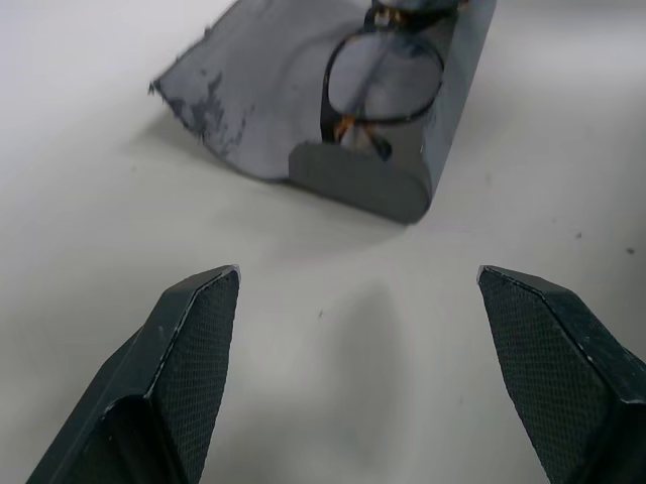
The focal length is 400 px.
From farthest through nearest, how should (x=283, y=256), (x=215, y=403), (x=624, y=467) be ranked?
(x=283, y=256) → (x=215, y=403) → (x=624, y=467)

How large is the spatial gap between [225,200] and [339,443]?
101 mm

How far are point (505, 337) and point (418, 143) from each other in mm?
75

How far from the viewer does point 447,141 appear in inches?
6.20

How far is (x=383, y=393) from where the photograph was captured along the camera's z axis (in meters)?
0.120

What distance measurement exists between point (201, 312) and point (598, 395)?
0.068m

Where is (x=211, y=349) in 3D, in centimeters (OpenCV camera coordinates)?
(-2.3, 2.1, 8.0)

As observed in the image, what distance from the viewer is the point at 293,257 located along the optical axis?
14.8cm

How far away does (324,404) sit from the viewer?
0.118 m

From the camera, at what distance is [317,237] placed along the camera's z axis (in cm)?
15.3

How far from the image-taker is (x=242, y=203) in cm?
16.3

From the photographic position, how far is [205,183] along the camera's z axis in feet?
0.550

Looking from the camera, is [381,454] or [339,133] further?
[339,133]

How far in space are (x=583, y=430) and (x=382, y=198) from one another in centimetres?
10.2

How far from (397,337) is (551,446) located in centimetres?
6.1

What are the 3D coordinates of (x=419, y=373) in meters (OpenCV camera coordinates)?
(0.029, 0.040, 0.123)

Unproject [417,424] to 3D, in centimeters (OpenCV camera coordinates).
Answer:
(2.7, 5.2, 11.4)

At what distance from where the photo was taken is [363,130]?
155 millimetres

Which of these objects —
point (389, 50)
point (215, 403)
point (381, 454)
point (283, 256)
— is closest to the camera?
point (215, 403)

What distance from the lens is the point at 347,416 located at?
11.6 centimetres

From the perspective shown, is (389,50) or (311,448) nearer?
(311,448)

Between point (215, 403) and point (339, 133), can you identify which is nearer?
point (215, 403)

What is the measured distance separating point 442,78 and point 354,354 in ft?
0.359
